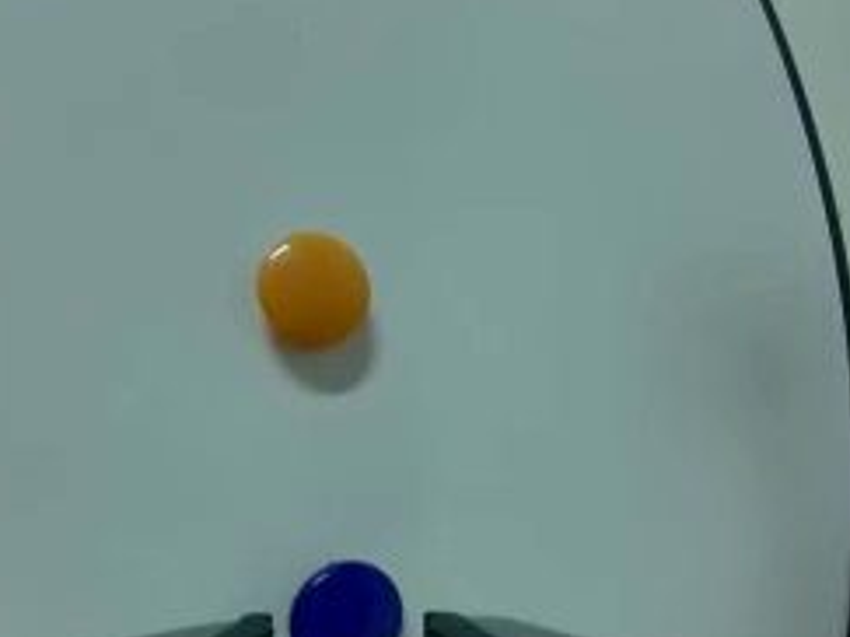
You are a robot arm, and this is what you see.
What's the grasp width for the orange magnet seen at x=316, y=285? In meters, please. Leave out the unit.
0.028
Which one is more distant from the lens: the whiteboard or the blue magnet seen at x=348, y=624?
whiteboard
